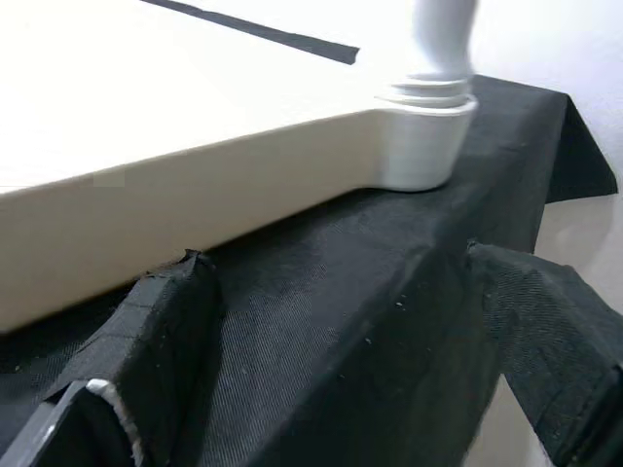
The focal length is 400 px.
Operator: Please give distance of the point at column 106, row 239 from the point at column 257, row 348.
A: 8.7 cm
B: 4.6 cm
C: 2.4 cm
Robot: B: 4.6 cm
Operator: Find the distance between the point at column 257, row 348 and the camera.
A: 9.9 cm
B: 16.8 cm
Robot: A: 9.9 cm
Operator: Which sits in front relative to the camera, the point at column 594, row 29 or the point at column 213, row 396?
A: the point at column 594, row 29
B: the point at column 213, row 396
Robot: B: the point at column 213, row 396
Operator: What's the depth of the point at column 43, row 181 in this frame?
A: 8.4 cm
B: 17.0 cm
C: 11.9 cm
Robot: A: 8.4 cm
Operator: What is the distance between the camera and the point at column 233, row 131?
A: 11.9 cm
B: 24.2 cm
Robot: A: 11.9 cm
